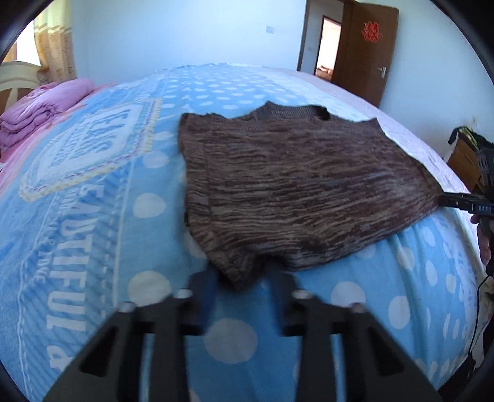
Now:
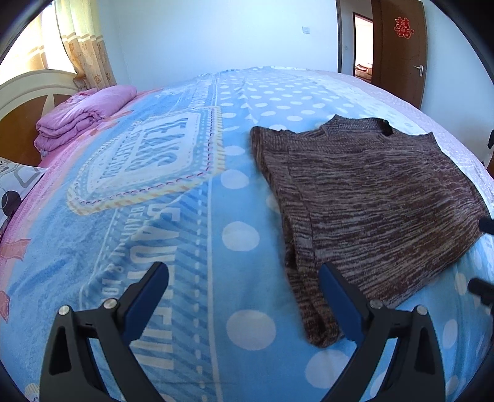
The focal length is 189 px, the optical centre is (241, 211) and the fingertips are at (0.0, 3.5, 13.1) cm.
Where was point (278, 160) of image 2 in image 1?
[195, 137]
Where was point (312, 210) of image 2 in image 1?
[214, 176]
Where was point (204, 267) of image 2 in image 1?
[115, 234]
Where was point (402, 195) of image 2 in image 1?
[325, 166]
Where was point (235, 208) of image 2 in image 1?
[149, 183]
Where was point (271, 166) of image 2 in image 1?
[186, 141]
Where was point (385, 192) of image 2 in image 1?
[305, 164]
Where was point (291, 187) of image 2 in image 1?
[199, 157]
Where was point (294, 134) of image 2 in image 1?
[222, 117]
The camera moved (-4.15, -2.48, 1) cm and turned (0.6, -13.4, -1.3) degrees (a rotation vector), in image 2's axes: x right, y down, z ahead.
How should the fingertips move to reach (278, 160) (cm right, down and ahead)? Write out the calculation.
In image 1: (195, 137)
Lens distortion: too large to triangulate
Estimated depth ≈ 20.4 cm
Right of the camera ≈ 4.2 cm
Down from the camera ≈ -5.7 cm
Offset = (right, down, depth) - fingertips = (4.2, -5.7, 20.4) - (0.0, 3.5, 13.1) = (4.2, -9.2, 7.3) cm
Between the fingers? no
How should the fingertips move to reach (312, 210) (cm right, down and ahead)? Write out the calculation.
In image 1: (214, 176)
Lens distortion: small
Without the rotation = (214, 176) rotated by (-0.6, 13.4, 1.3) degrees = (259, 178)
Disparity in x = 259 - 312 = -53 px
Pixels from centre = 259 - 241 = 18 px
Depth = (focal length * move right - pixels from centre * move ahead) / disparity = (189 * (-4.15) - 18 * 1) / (-53) = (-784.35 - 18) / (-53) = -802.35 / (-53) = 15.1 cm
Right of the camera ≈ 6.0 cm
Down from the camera ≈ 0.0 cm
Offset = (right, down, depth) - fingertips = (6.0, 0.0, 15.1) - (0.0, 3.5, 13.1) = (6.0, -3.5, 2.0) cm
Between the fingers? no
